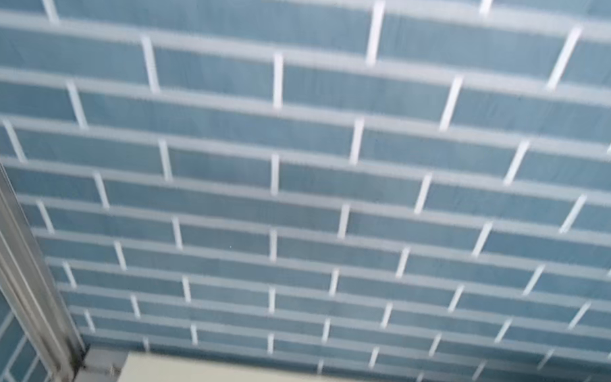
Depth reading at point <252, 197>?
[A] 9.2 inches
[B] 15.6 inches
B

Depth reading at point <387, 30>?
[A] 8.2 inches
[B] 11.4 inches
B

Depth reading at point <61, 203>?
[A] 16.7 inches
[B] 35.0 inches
A

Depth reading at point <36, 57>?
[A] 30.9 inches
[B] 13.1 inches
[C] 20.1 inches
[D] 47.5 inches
B

